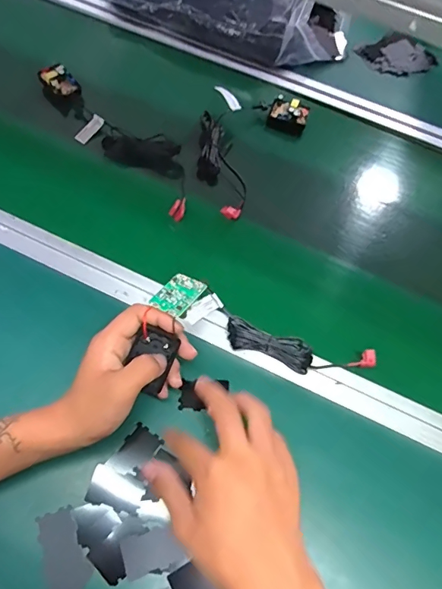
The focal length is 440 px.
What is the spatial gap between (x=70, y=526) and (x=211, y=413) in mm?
171

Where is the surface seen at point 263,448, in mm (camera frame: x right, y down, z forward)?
(34, 125, 357)

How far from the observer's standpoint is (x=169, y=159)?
61.4 cm

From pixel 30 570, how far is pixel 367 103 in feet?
2.563

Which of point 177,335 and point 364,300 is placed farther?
point 364,300

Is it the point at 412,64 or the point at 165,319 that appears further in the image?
the point at 412,64

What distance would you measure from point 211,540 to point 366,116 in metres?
0.673

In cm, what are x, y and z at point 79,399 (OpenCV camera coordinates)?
(-12.1, 9.0, 37.7)

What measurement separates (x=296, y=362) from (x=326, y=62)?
55.3 cm

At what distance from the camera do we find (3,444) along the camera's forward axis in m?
0.373

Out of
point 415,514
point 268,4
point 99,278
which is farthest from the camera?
point 268,4

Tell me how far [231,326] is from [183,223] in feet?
0.769

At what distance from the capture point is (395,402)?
0.497 meters

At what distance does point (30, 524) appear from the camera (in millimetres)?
402

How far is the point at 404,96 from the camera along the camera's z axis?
755 mm

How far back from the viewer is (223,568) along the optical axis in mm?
317

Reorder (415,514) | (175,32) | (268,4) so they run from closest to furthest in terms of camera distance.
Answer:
(415,514) < (268,4) < (175,32)

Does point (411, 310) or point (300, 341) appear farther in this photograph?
point (411, 310)

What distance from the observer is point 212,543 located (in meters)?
0.323

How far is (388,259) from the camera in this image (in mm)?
574

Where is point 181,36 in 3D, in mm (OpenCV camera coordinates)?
(-68, -442, 757)

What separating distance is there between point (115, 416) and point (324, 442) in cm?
27.7

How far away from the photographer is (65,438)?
375mm
